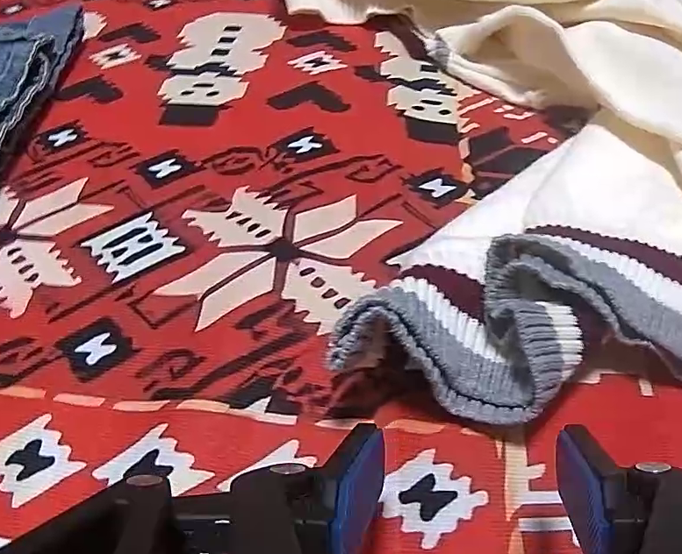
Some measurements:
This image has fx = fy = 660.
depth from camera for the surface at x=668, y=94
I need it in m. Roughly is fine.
0.29 metres
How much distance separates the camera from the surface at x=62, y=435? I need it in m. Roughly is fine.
0.20 metres
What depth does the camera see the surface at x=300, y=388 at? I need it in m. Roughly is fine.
0.22 metres
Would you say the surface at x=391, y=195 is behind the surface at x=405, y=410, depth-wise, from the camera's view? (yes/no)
Yes
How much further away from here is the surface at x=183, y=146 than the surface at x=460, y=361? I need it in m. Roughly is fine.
0.11 metres
